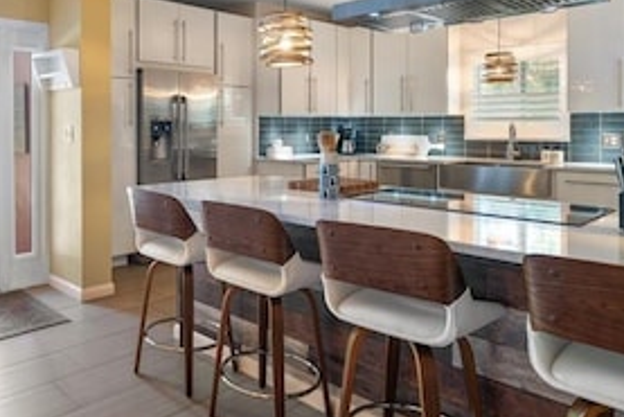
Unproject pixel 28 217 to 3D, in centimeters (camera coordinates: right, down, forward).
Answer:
(-226, 8, 385)

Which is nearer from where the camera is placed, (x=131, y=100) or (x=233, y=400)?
(x=233, y=400)

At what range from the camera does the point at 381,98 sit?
237 inches

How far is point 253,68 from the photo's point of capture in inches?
218

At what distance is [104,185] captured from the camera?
3758 millimetres

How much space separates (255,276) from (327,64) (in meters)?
4.23

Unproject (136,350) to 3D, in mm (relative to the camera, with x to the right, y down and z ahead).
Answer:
(-996, 774, 2907)

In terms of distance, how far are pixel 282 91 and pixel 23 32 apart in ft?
8.98

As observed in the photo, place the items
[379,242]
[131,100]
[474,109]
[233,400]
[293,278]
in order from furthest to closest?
[474,109]
[131,100]
[233,400]
[293,278]
[379,242]

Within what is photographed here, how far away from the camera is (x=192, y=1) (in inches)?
210

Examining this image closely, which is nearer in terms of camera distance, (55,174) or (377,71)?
(55,174)

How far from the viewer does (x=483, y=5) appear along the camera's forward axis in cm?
249

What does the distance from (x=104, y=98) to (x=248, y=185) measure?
145 centimetres

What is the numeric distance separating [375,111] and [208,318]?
3.66 metres

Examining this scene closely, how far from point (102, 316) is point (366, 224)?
2301mm

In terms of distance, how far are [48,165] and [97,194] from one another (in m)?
0.58

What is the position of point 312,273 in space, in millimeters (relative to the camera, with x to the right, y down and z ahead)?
(-37, 242, 2229)

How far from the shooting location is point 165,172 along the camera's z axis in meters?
4.63

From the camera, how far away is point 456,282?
174 cm

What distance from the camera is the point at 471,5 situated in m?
2.48

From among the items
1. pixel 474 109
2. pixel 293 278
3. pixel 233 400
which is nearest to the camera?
pixel 293 278

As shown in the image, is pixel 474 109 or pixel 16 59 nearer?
pixel 16 59

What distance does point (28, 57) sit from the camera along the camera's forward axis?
12.1ft
